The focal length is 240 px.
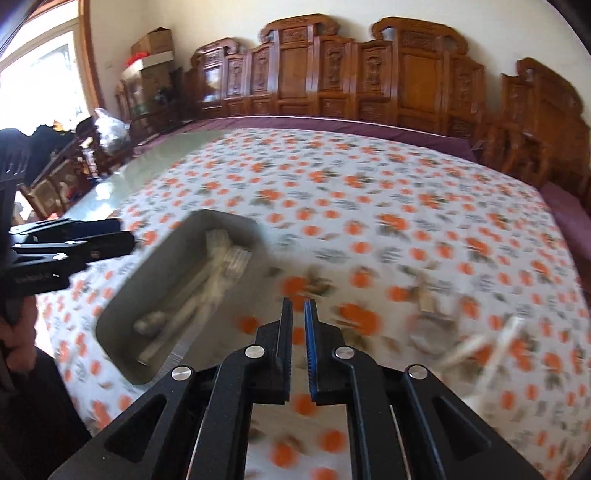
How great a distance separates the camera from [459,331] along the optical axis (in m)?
0.186

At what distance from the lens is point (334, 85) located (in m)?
1.083

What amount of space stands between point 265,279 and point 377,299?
0.405ft

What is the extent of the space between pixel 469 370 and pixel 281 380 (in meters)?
0.207

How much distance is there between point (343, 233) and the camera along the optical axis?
30.7 centimetres

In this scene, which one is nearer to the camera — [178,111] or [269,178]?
[269,178]

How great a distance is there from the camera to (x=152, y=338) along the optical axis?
0.688 feet

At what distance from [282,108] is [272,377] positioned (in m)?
1.493

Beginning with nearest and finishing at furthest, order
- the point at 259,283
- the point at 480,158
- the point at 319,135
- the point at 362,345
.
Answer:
the point at 362,345, the point at 259,283, the point at 319,135, the point at 480,158

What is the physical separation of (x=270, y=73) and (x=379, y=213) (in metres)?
1.362

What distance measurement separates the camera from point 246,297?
0.227 metres

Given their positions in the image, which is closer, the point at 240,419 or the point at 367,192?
the point at 240,419

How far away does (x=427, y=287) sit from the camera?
23.2cm

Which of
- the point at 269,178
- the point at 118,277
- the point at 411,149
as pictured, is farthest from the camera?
the point at 411,149

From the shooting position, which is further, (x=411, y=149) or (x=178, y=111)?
(x=178, y=111)

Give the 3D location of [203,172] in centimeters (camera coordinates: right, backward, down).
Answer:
(-21.6, -50.5, -15.9)

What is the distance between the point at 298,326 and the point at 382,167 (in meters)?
0.367

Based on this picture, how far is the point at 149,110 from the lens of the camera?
1406 millimetres

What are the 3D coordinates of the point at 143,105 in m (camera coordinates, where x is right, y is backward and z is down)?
(-1.229, -1.378, -1.107)

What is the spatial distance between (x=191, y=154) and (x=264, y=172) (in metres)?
0.318

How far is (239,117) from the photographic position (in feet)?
4.616

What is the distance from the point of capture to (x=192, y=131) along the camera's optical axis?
1.313 m

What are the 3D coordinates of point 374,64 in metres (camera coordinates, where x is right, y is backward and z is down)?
(0.407, -0.923, -0.921)
